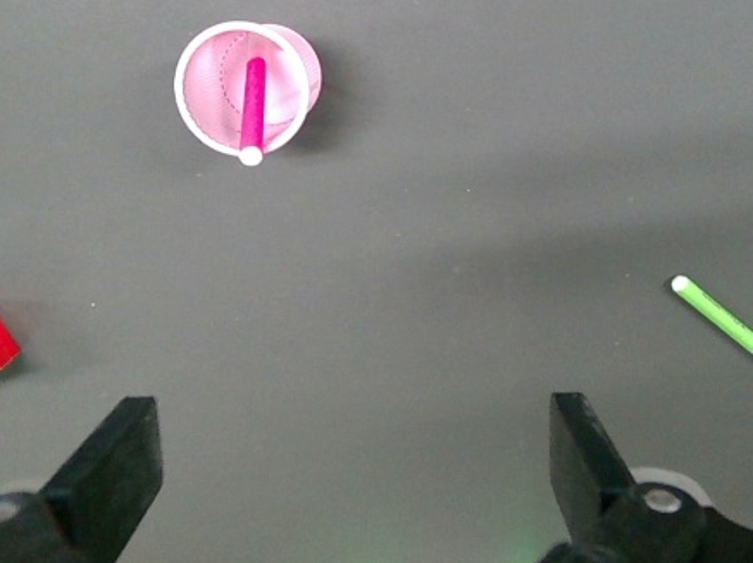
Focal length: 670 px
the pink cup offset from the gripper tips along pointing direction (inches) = 13.6
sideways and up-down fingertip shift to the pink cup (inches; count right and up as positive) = [-5.1, +4.8]
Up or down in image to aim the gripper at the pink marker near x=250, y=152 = up
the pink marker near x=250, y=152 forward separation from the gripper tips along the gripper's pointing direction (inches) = 10.9
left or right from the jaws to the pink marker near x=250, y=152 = left
